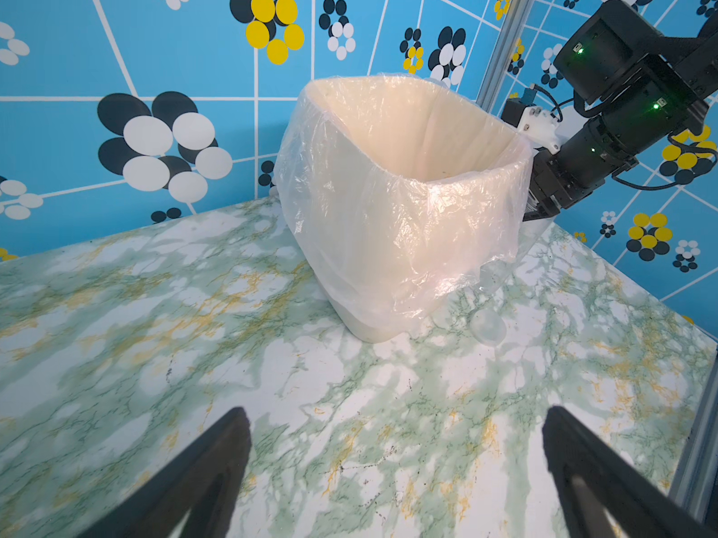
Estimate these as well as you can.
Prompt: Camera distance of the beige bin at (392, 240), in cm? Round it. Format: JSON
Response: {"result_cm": 24}

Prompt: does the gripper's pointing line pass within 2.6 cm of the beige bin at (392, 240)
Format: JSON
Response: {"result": true}

